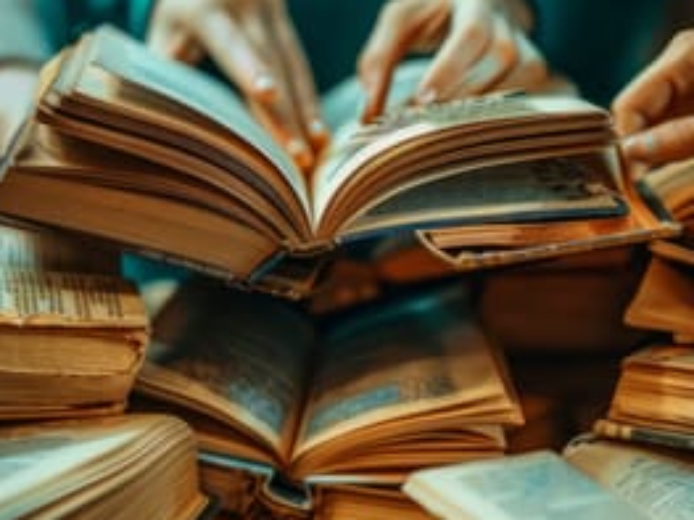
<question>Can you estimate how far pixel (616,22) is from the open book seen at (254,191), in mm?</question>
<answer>Close to 332 millimetres.</answer>
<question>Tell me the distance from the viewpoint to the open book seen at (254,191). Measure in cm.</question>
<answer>It's about 55.4 centimetres away.</answer>
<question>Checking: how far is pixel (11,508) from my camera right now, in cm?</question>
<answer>Depth: 47.3 centimetres.</answer>
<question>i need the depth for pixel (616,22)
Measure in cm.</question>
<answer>I'd estimate 79.0 centimetres.</answer>
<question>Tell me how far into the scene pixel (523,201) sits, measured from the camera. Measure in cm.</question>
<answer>About 56.1 centimetres.</answer>
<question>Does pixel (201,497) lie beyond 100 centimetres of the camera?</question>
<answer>no</answer>
